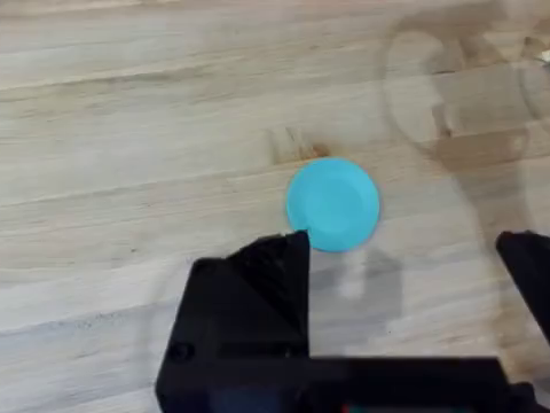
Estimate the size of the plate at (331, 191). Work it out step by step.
Actual size ≈ 11.4 cm
Opposite edges: (332, 158), (332, 251)
Apparent size = 251 - 158 = 93 px
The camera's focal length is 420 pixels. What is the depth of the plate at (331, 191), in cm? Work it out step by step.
Depth = focal length × actual size / apparent size = 420 × 11.4 / 93 = 51.5 cm
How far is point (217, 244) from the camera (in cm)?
49.4
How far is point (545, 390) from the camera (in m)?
0.52
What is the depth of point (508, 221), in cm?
54.1
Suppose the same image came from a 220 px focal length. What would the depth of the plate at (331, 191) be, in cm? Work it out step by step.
Depth = focal length × actual size / apparent size = 220 × 11.4 / 93 = 27.0 cm
